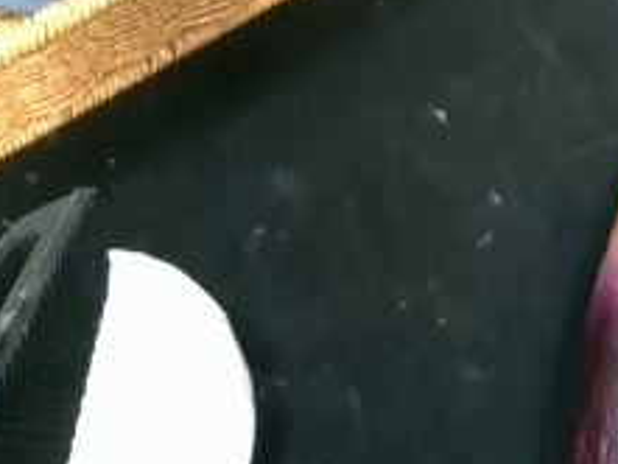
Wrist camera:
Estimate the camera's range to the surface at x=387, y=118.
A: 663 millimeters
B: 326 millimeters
B

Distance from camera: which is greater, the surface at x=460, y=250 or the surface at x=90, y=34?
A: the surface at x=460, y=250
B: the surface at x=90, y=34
A

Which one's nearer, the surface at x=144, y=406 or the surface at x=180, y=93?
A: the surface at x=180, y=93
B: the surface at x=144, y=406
B

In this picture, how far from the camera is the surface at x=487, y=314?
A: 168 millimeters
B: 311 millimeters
B

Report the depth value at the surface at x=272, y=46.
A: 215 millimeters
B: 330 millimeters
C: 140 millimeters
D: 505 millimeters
B

